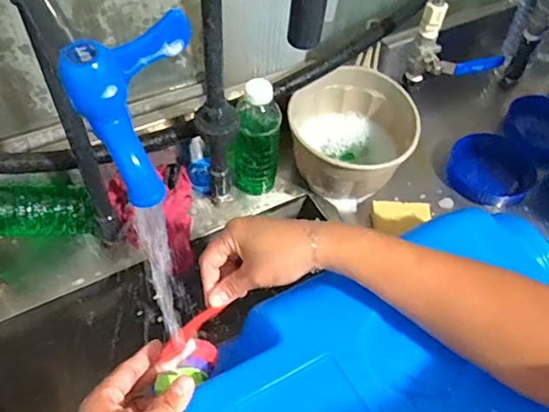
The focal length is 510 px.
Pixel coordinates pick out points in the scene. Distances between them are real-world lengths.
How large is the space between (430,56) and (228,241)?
1.341 feet

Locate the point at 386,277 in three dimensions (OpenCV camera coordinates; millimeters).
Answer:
(86, 55, 384)

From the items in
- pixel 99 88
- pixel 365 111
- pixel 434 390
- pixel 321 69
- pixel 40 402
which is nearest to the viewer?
pixel 99 88

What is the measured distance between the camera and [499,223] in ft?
1.67

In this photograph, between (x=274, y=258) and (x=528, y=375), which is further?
(x=274, y=258)

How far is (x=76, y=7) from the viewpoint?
63.8cm

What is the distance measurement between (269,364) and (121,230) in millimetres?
336

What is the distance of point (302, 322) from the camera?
1.351 feet

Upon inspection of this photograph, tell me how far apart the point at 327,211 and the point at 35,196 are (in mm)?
363

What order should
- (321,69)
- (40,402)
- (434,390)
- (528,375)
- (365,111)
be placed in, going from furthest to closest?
(40,402), (365,111), (321,69), (434,390), (528,375)

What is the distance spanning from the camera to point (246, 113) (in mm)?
610

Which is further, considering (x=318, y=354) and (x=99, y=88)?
(x=318, y=354)

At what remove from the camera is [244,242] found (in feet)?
1.41

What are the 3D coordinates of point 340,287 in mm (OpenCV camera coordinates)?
(58, 71, 438)

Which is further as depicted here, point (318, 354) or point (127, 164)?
point (318, 354)

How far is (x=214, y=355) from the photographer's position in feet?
1.39

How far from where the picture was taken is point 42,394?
0.87 m

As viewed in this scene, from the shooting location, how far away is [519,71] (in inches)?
32.96

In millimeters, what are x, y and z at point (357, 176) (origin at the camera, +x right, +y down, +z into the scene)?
(106, -38, 643)

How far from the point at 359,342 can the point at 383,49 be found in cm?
51.9

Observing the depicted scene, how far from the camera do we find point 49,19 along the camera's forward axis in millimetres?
333

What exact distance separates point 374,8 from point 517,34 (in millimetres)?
239

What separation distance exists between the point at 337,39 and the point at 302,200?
0.30 metres
